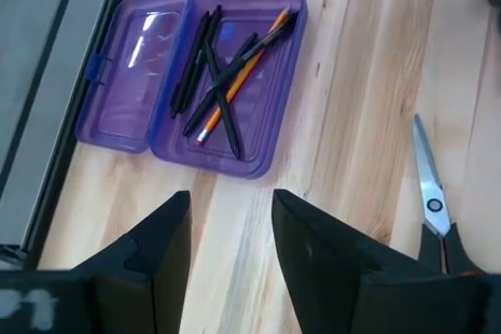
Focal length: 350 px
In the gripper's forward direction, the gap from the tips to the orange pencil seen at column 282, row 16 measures 31 cm.
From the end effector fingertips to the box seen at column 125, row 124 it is 37 cm.
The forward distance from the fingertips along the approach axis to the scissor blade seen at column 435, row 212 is 15 cm.
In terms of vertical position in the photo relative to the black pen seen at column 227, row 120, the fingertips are further down.
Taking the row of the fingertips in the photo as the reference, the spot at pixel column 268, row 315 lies below it.
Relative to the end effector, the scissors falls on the right.
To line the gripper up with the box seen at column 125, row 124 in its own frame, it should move 11 cm to the left and 7 cm down.
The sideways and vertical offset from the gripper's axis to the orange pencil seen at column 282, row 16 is 8 cm to the right and 6 cm up.
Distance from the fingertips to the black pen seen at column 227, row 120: 28 cm.
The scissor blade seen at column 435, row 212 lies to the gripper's right.
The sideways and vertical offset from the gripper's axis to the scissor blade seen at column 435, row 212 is 18 cm to the right and 9 cm down.
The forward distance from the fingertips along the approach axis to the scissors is 13 cm.
